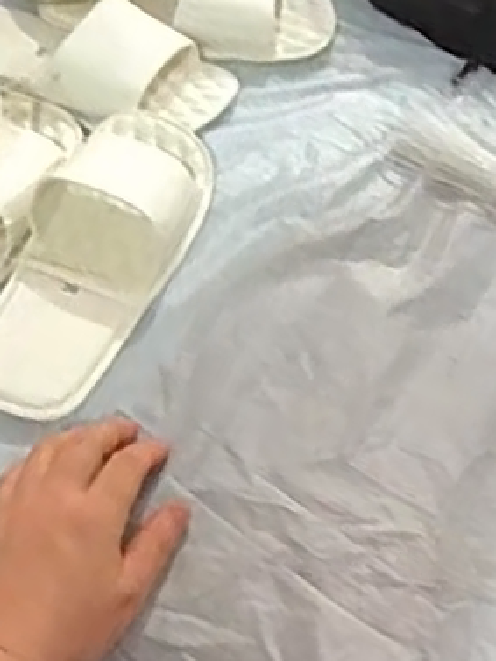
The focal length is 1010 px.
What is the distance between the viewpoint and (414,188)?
26.94 inches

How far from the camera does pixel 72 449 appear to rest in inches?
21.39

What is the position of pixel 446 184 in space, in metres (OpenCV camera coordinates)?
(0.137, -0.101, 0.684)

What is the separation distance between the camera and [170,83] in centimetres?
74.0

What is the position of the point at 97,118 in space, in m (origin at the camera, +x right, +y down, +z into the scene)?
(-0.105, -0.149, 0.706)

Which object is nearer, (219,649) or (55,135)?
(219,649)

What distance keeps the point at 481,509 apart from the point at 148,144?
330 millimetres

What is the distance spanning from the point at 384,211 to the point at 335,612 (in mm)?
276

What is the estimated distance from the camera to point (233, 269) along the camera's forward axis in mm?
647

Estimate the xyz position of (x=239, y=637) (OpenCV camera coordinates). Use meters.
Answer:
(-0.004, 0.150, 0.515)

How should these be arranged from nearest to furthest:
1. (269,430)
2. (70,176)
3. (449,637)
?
(449,637)
(269,430)
(70,176)

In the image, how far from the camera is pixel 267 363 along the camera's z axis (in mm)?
607

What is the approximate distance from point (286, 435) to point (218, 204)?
0.590 ft

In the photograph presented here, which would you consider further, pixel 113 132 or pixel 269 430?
pixel 113 132

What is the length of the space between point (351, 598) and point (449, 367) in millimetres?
156

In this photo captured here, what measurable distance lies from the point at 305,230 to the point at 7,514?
0.263 meters

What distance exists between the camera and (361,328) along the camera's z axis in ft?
2.035

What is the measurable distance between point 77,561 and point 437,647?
17.8 centimetres

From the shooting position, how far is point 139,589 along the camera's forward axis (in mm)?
517

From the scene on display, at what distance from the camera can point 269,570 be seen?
1.742 feet

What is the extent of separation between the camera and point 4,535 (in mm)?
521

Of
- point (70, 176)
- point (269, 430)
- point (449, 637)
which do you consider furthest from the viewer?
point (70, 176)

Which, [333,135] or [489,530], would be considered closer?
[489,530]
